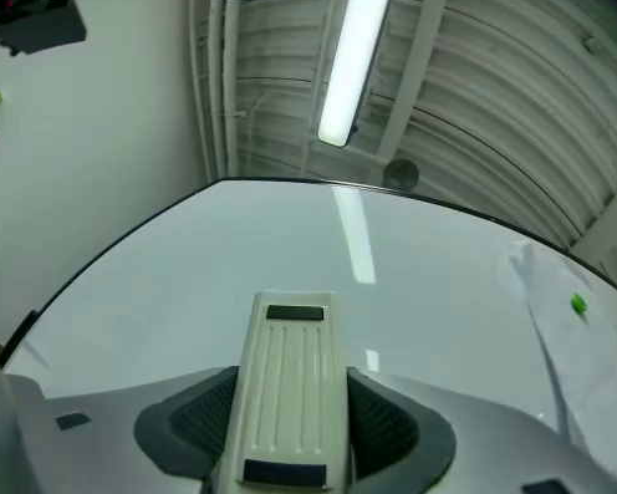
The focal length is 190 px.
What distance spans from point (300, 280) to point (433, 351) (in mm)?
113

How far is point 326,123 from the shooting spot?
1.056 m

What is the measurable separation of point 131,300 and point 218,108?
1775 millimetres

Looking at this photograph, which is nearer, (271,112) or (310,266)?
(310,266)

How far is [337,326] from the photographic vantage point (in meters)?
0.096

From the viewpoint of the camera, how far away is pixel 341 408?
0.210 ft

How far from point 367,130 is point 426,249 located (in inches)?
54.59

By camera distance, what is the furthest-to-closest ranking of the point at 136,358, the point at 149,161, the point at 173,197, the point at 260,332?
the point at 173,197
the point at 149,161
the point at 136,358
the point at 260,332

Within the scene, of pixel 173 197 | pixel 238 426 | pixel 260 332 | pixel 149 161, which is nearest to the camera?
pixel 238 426

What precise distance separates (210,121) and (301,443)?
2.042 m

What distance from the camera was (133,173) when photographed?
1.181 metres

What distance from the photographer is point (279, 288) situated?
5.90 inches

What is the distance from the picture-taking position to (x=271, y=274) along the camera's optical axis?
16.2 centimetres

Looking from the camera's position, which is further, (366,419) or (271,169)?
(271,169)

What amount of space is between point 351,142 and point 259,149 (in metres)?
0.917

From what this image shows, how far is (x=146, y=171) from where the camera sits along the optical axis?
127.9 cm

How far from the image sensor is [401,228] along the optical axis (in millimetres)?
208

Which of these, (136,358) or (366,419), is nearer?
(366,419)

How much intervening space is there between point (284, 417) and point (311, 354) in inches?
1.29

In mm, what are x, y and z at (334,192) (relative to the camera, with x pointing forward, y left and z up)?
(299, -41, 87)

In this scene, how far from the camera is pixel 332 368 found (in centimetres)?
7.9

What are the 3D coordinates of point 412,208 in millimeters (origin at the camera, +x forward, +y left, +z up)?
(253, -147, 57)

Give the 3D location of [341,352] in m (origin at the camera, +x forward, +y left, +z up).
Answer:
(0.087, -0.018, -0.054)
